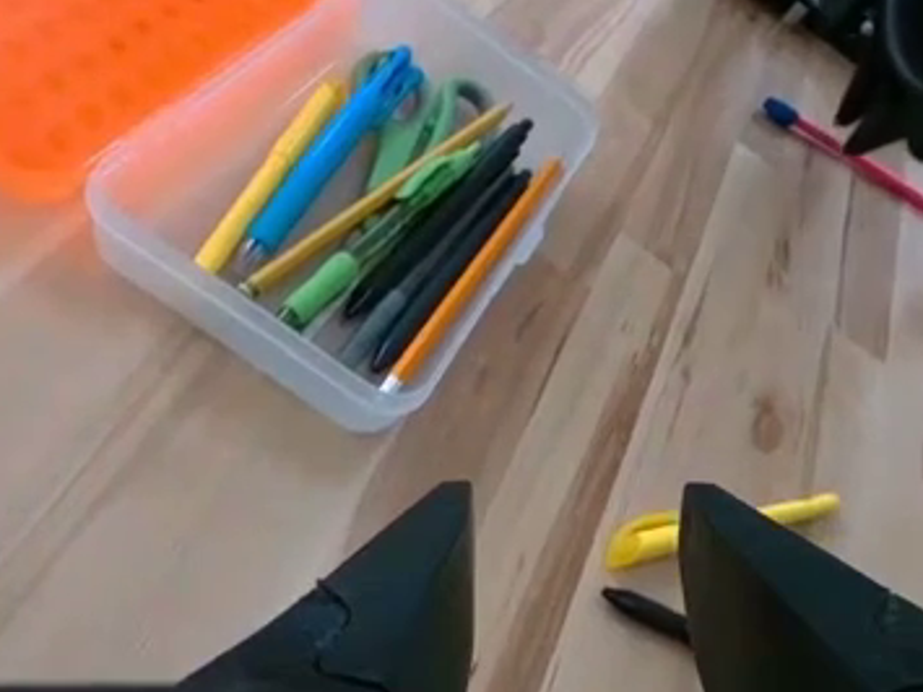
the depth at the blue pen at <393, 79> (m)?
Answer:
It's roughly 0.375 m from the lens.
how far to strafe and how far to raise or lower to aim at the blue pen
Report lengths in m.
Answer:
Needs 0.064 m left and 0.054 m up to point at the blue pen.
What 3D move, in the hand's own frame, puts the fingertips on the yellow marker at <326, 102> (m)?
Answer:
The TCP reaches the yellow marker at <326, 102> after a tool-frame translation of 0.092 m left, 0.045 m up and 0.287 m forward.
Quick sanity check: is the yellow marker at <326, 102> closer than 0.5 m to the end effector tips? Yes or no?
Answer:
Yes.
